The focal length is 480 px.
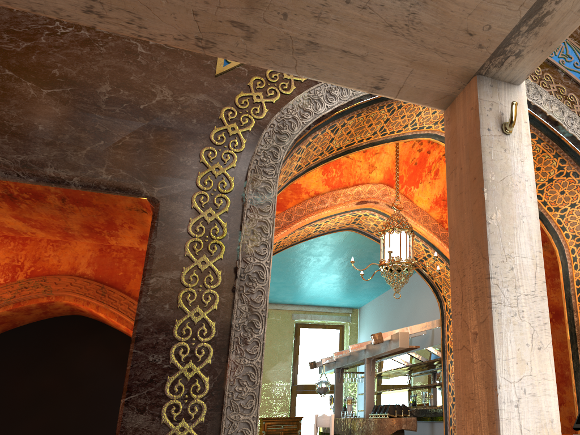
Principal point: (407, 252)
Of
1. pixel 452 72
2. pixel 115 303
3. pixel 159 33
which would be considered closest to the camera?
pixel 159 33

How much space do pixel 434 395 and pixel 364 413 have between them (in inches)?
58.5

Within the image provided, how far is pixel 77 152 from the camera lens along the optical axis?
122 inches

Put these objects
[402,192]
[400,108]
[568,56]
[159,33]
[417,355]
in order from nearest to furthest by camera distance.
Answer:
[159,33] < [400,108] < [568,56] < [402,192] < [417,355]

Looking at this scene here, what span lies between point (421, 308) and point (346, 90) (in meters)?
7.46

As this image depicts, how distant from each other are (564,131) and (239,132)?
321cm

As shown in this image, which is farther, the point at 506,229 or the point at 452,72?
the point at 452,72

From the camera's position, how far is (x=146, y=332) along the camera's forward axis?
295cm

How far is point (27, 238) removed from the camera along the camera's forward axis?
220 inches

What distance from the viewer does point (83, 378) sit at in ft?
19.9

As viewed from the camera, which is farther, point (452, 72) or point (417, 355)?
point (417, 355)

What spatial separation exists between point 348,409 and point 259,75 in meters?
8.72

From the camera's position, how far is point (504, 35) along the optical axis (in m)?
1.54

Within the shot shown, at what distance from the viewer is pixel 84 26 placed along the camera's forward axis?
335cm

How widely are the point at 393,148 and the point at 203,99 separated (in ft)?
13.0

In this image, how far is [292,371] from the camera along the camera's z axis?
14.0 m

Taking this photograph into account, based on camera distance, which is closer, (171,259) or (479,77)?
(479,77)

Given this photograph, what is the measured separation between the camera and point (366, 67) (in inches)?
65.4

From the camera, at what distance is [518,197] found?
5.30 ft

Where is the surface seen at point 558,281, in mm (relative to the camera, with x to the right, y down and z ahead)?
(2697, 526, 8538)

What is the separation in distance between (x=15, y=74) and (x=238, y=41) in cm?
256

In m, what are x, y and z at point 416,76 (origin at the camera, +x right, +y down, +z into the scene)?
(0.02, -0.62, 1.71)

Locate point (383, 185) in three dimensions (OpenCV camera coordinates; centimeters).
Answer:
(-37, -103, 743)
